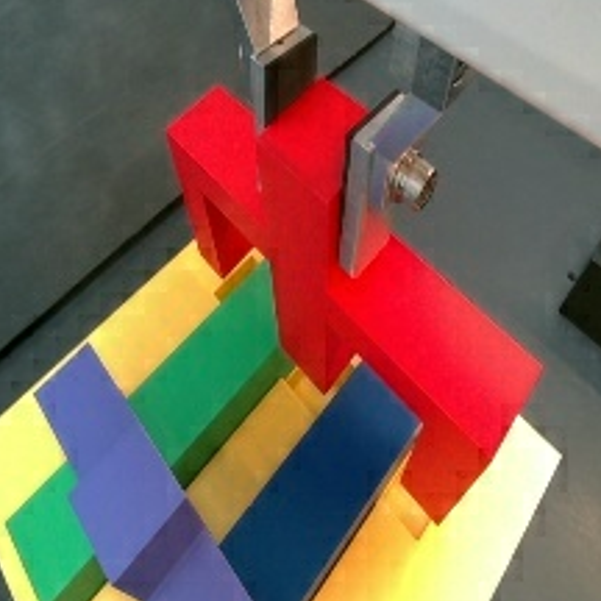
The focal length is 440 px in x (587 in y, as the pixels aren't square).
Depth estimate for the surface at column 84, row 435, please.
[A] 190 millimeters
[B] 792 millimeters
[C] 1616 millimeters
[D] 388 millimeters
A

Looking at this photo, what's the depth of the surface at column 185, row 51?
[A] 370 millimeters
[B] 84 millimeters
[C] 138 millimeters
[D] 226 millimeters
A

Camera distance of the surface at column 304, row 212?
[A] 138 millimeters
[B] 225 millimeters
A

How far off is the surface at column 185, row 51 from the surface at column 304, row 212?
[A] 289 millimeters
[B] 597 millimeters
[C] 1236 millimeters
A

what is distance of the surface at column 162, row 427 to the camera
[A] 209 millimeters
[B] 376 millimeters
A

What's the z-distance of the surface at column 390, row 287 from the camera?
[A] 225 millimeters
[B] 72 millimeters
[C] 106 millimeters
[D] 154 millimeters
D

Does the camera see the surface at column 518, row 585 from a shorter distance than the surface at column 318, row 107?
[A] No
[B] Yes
A

